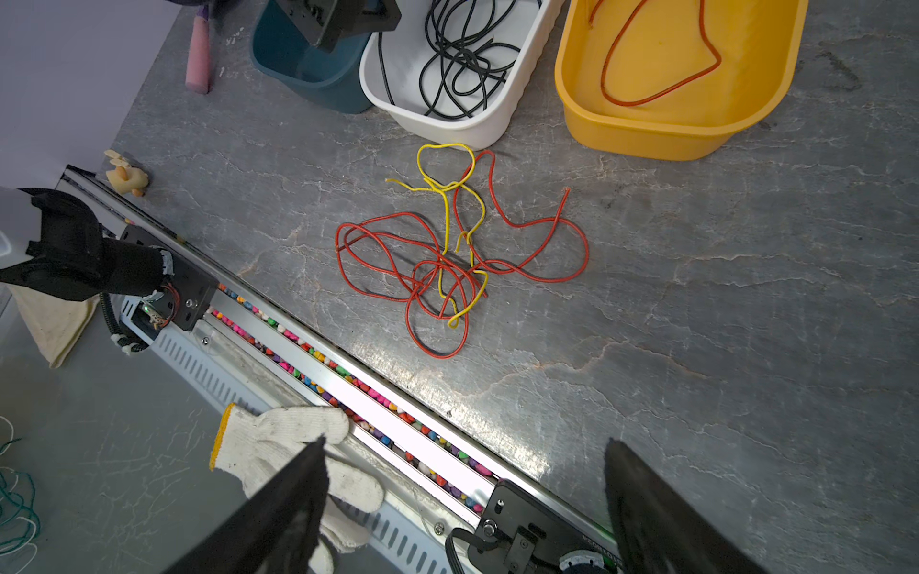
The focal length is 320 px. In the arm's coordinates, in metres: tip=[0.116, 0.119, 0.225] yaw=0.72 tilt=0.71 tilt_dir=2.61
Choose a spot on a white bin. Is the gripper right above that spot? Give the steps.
White bin: pixel (476, 130)
Spot straight below the gripper: (522, 379)
Error right in the picture ≈ -0.028 m
Error up in the picture ≈ 0.214 m
Picture right, in the arm's axes = (cos(yaw), sin(yaw)) = (cos(0.72), sin(0.72)) = (0.752, 0.659)
Picture up, in the arm's axes = (-sin(yaw), cos(yaw)) = (-0.659, 0.752)
Move = error right × picture right + error up × picture up = -0.028 × (0.752, 0.659) + 0.214 × (-0.659, 0.752) = (-0.162, 0.142) m
Goal = tip + move = (0.116, 0.119) + (-0.162, 0.142) = (-0.046, 0.261) m
Length of the move = √((-0.162)² + 0.142²) = 0.215 m
Lined up (within 0.02 m)? 0.215 ≥ 0.02, so no
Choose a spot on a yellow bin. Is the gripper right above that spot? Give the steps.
Yellow bin: pixel (665, 44)
Spot straight below the gripper: (522, 379)
Error right in the picture ≈ 0.150 m
Error up in the picture ≈ 0.297 m
Picture right, in the arm's axes = (cos(yaw), sin(yaw)) = (cos(0.72), sin(0.72)) = (0.752, 0.659)
Picture up, in the arm's axes = (-sin(yaw), cos(yaw)) = (-0.659, 0.752)
Move = error right × picture right + error up × picture up = 0.150 × (0.752, 0.659) + 0.297 × (-0.659, 0.752) = (-0.083, 0.322) m
Goal = tip + move = (0.116, 0.119) + (-0.083, 0.322) = (0.033, 0.441) m
Length of the move = √((-0.083)² + 0.322²) = 0.333 m
Lined up (within 0.02 m)? 0.333 ≥ 0.02, so no
